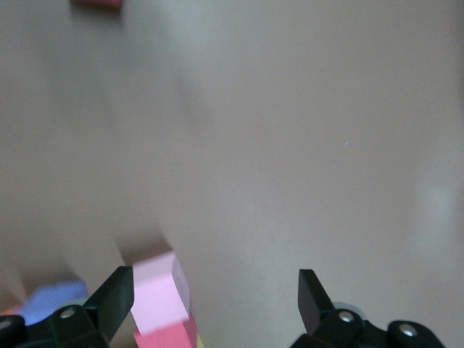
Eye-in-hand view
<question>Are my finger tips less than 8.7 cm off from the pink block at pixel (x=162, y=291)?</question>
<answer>no</answer>
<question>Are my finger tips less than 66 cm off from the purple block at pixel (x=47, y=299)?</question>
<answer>yes</answer>
